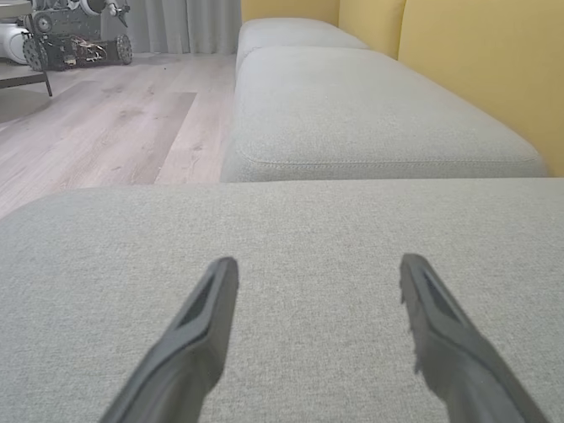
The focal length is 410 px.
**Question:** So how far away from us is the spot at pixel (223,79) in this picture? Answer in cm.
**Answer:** 270 centimeters

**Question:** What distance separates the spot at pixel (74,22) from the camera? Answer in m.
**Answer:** 2.96 meters

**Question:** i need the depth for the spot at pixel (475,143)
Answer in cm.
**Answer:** 68 centimeters

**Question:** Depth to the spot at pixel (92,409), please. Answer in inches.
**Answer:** 9 inches

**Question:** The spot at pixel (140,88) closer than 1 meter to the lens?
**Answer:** no

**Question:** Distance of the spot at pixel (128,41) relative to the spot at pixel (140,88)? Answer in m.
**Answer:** 0.90 meters

